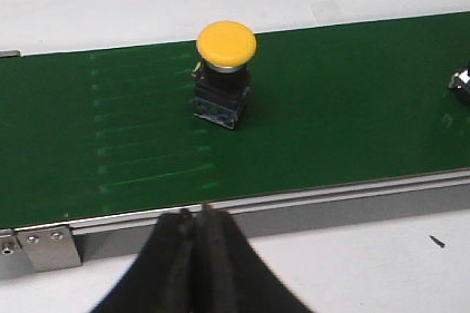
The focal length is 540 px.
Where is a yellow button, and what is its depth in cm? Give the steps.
Location: (226, 41)
Edges: (197, 43), (255, 43)
Size in pixels = 255 - 197 = 58 px
Physical size ~ 3.7 cm
Depth = focal length * physical size / size in pixels = 540 * 3.7 / 58 = 34.4 cm
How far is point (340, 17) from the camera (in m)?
0.567
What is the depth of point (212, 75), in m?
0.359
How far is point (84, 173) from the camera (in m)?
0.374
